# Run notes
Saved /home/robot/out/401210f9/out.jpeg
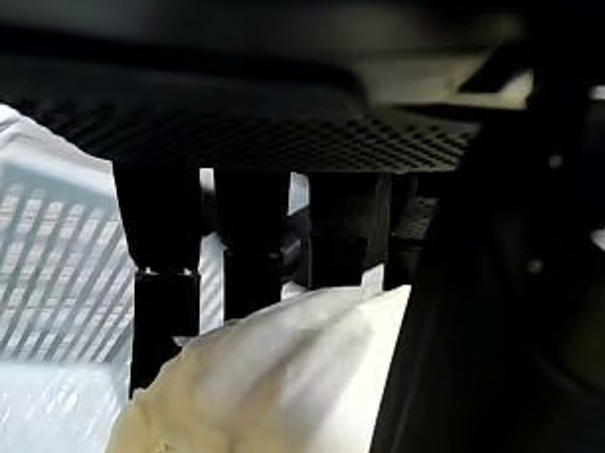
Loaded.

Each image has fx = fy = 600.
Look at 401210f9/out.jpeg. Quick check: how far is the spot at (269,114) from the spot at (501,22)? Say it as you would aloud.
One inch.
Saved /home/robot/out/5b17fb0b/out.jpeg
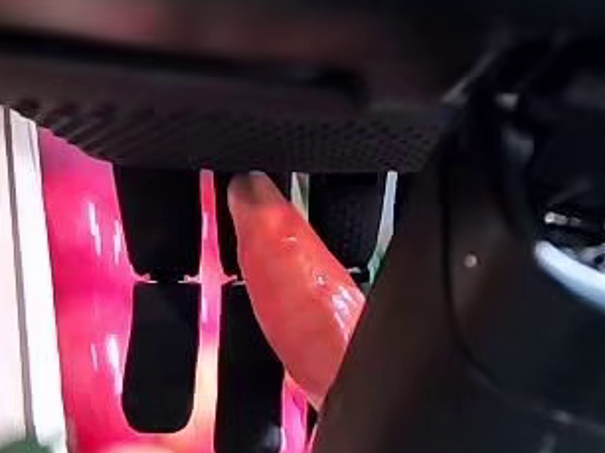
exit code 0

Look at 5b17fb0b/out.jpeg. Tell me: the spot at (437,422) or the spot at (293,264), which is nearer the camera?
The spot at (437,422).
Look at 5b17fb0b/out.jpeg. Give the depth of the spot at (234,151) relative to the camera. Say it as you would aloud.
Four inches.
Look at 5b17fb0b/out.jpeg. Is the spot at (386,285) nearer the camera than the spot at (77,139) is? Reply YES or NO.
YES.
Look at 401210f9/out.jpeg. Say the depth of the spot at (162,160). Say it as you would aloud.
Four inches.
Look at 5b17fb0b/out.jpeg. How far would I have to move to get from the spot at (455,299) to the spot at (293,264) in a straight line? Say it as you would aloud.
Three inches.
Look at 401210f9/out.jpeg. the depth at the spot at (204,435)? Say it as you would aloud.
Four inches.
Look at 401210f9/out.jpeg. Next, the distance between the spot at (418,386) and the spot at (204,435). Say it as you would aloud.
Two inches.
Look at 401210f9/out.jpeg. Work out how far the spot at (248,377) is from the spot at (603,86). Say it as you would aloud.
Three inches.
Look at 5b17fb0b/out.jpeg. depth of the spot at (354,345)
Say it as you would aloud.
Three inches.
